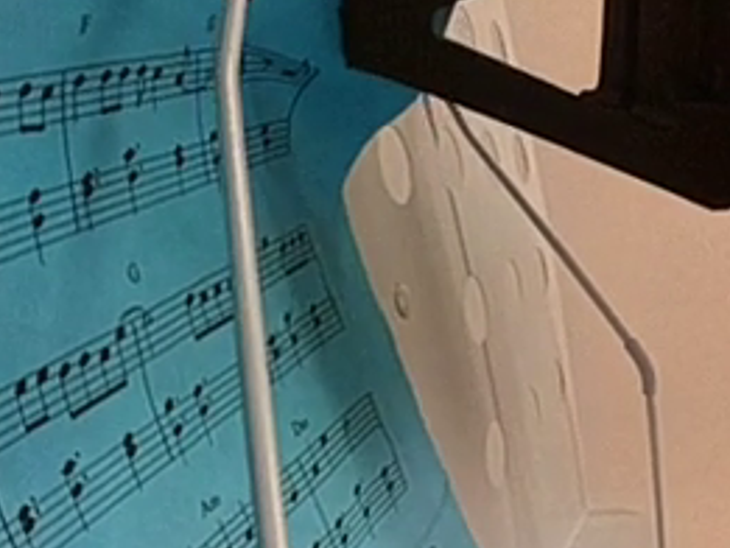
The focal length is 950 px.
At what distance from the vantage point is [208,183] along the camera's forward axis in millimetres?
148

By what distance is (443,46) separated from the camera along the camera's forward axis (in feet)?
0.53

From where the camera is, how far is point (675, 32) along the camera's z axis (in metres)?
0.17

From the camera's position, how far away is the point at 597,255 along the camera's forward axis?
1.859ft

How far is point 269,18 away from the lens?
0.15 metres

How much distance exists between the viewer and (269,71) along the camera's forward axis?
0.16 metres

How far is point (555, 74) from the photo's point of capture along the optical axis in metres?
0.54

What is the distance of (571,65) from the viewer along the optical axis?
536mm
